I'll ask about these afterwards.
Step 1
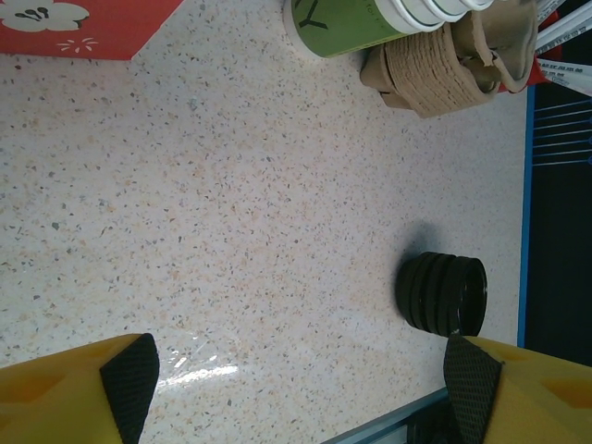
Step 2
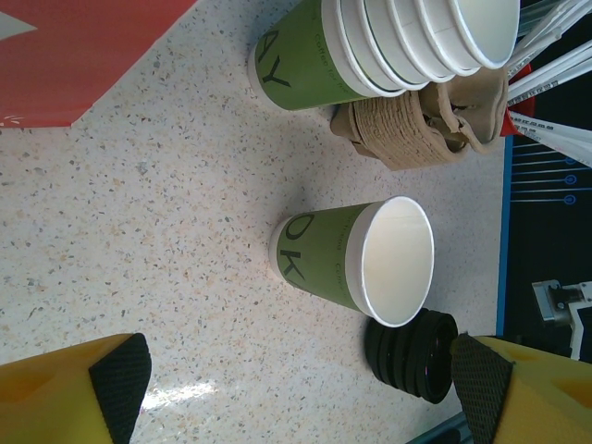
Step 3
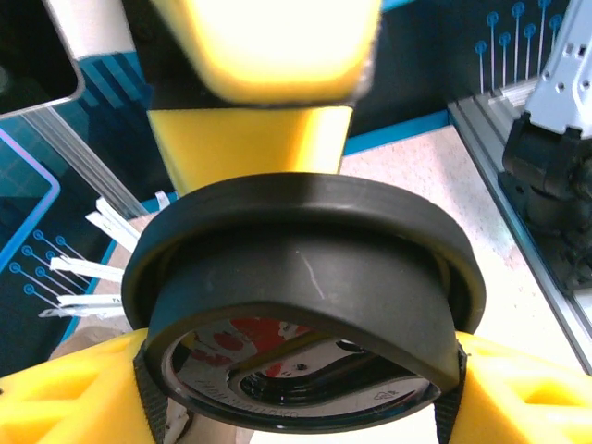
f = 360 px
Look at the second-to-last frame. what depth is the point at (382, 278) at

287 mm

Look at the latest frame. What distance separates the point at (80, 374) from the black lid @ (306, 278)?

50 mm

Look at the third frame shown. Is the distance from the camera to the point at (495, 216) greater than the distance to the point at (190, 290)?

yes

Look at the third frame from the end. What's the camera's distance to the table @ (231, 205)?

272 mm

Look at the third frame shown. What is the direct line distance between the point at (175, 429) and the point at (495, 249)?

396 mm

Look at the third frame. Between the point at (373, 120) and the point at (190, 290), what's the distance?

681 mm

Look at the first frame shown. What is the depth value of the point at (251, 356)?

285 mm

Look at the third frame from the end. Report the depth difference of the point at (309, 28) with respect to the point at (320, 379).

-49 mm

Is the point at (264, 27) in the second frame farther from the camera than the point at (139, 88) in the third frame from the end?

yes

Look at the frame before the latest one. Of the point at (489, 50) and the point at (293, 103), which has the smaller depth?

the point at (489, 50)

